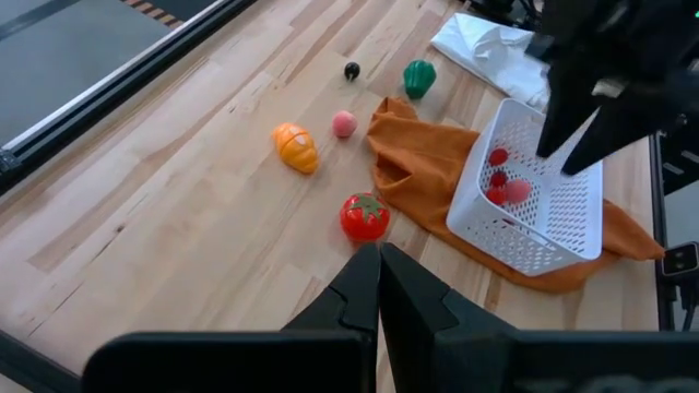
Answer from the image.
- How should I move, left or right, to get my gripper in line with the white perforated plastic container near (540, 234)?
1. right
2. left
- 1. right
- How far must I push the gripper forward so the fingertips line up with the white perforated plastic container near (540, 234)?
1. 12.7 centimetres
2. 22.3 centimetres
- 2. 22.3 centimetres
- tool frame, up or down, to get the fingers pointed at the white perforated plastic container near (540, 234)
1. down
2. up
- 1. down
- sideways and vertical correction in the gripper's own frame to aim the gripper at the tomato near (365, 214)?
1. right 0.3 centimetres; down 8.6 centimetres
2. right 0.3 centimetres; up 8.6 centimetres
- 1. right 0.3 centimetres; down 8.6 centimetres
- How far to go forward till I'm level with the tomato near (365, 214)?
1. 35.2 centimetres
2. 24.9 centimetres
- 2. 24.9 centimetres
